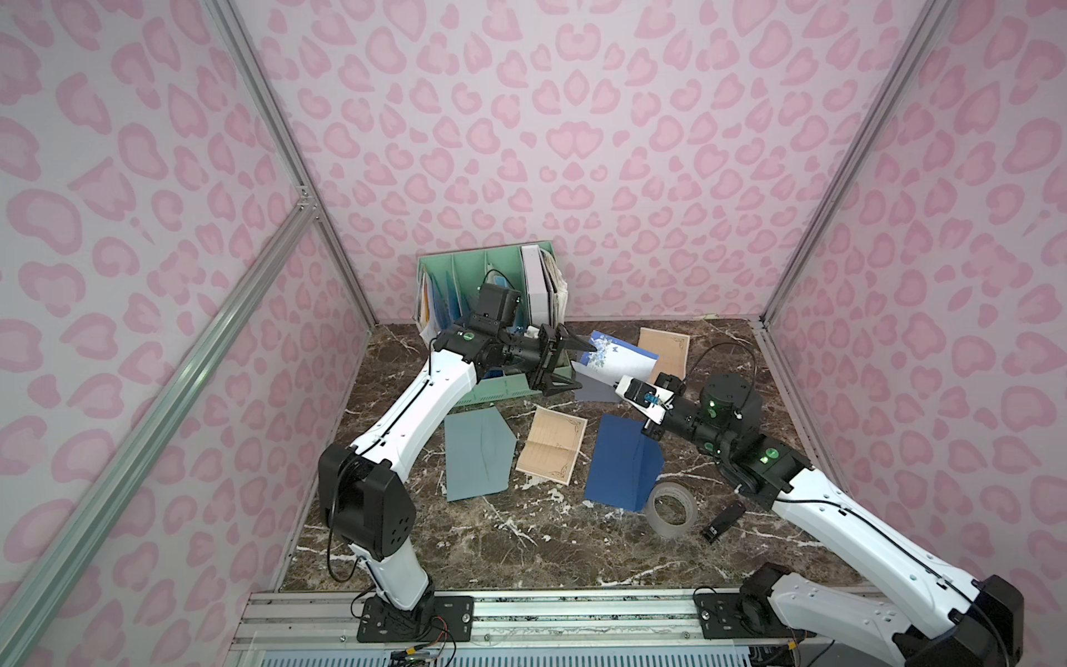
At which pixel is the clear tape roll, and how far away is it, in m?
(670, 509), 0.879 m
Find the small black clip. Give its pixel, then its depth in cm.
(723, 523), 83.0 cm
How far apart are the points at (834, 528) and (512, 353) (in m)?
0.478
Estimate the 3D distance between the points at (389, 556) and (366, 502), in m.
0.069
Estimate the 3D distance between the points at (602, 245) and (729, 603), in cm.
83.4
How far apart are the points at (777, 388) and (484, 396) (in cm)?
76.3
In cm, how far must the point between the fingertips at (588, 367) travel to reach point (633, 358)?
8.2
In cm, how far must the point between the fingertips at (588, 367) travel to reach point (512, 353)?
14.6
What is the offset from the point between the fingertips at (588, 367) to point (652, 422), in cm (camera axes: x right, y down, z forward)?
8.4, 7.9, -11.6
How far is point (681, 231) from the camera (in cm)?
105.9
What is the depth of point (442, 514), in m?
0.878
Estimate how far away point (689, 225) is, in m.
1.041
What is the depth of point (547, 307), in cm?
97.1
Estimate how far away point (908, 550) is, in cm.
43.7
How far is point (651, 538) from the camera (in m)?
0.844
